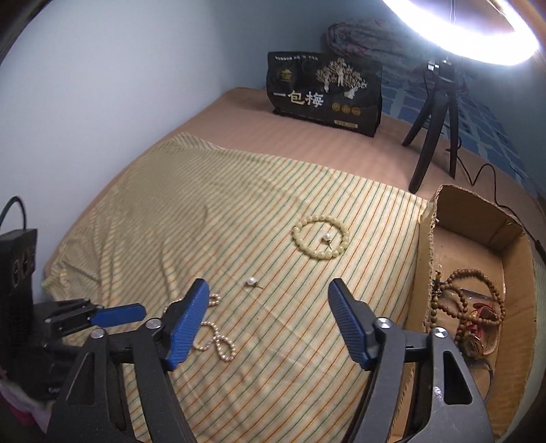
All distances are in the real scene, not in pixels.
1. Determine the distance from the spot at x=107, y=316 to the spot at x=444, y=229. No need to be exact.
roughly 0.38 meters
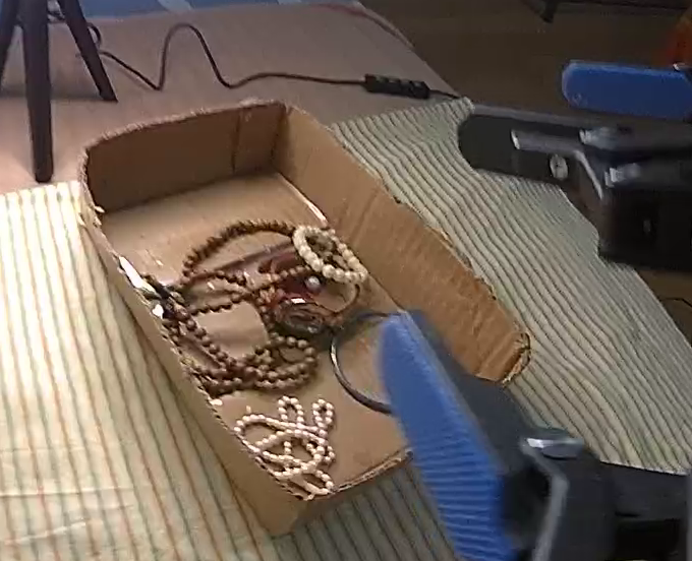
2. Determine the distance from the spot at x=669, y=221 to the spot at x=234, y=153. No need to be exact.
roughly 0.37 meters
